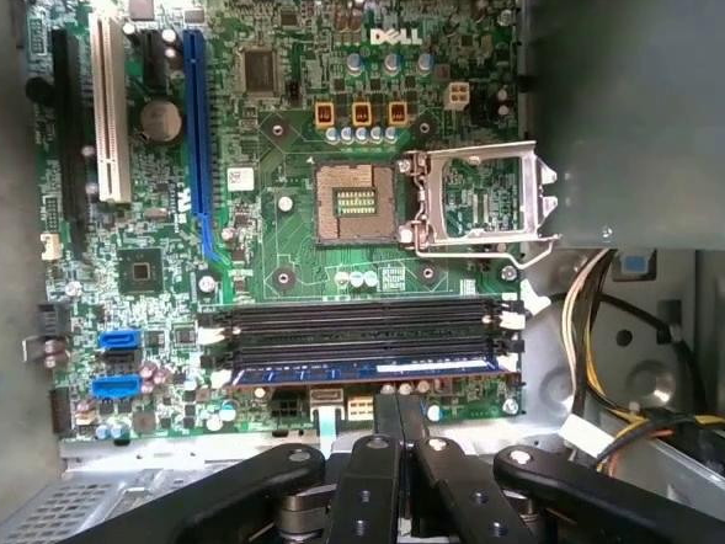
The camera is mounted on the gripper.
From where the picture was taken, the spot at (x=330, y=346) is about 25.0 cm away.
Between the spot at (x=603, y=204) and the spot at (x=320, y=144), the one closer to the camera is the spot at (x=603, y=204).
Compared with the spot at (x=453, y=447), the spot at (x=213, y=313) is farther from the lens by 11.8 cm.
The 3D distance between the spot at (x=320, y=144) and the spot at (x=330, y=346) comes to 10.3 cm.
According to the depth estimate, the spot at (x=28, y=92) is 23.6 cm from the camera.
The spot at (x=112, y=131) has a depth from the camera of 22.9 cm.
